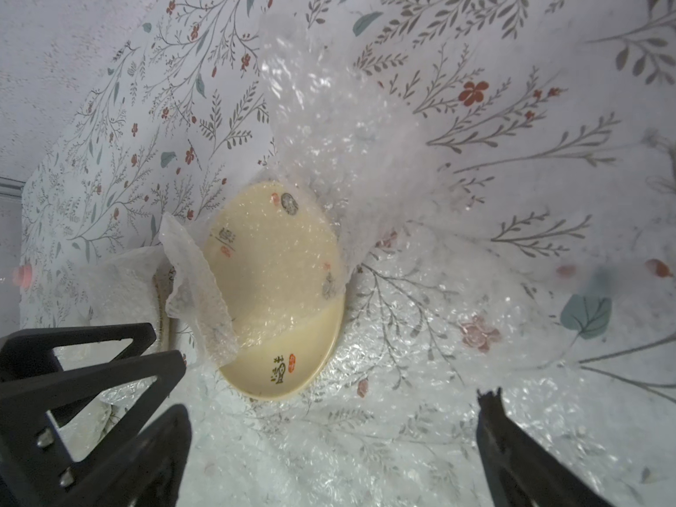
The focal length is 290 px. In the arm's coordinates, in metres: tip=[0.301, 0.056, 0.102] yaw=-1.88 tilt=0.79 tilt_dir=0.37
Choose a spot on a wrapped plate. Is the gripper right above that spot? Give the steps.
Wrapped plate: pixel (117, 283)
Where the gripper would land: (420, 367)
Offset right in the image ≈ -0.292 m
Offset up in the image ≈ 0.050 m
Image right, in the arm's axes = (cos(yaw), sin(yaw)) = (cos(-1.88), sin(-1.88)) = (-0.304, -0.953)
Image up, in the arm's axes = (-sin(yaw), cos(yaw)) = (0.953, -0.304)
Move = offset right × image right + offset up × image up = -0.292 × (-0.304, -0.953) + 0.050 × (0.953, -0.304) = (0.136, 0.263) m
New position = tip + move = (0.301, 0.056) + (0.136, 0.263) = (0.437, 0.319) m
Distance to move = √(0.136² + 0.263²) = 0.296 m
Lined up (within 0.02 m)? 0.296 ≥ 0.02, so no
